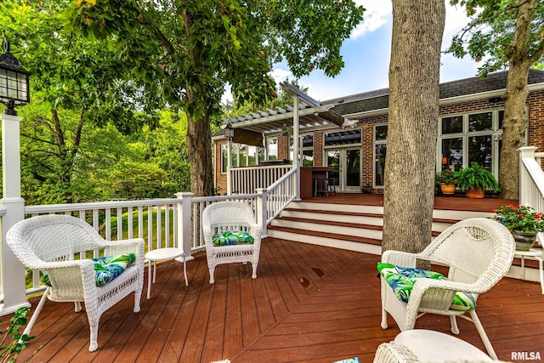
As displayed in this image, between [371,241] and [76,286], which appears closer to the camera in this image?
[76,286]

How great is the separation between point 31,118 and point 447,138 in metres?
14.1

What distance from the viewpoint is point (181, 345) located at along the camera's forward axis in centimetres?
186

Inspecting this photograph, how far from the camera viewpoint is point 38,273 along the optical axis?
8.18 feet

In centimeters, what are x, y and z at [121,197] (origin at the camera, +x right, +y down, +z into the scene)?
(-681, 73, 1103)

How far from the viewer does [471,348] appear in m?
1.20

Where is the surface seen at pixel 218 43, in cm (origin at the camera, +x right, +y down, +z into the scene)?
(-64, -163, 288)

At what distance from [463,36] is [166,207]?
28.7 feet

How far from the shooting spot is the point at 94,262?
2168 mm

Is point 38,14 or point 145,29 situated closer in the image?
point 145,29

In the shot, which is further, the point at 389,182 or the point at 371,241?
the point at 371,241

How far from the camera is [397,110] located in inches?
90.3

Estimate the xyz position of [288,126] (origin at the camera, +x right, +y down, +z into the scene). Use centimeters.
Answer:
(52, -173, 763)

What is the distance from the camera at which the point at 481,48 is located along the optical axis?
6.71m

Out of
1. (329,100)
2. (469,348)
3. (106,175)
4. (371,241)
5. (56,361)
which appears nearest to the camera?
(469,348)

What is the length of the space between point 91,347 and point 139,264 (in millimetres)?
711

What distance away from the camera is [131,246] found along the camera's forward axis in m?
2.46

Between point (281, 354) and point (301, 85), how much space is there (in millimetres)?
18190

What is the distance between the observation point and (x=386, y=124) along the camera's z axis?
8547mm

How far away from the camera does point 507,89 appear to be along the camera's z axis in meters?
5.86

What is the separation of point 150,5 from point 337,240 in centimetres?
525

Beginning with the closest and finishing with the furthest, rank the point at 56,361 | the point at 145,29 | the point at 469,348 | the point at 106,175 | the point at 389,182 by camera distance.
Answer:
1. the point at 469,348
2. the point at 56,361
3. the point at 389,182
4. the point at 145,29
5. the point at 106,175

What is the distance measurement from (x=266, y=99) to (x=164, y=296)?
10.4 feet
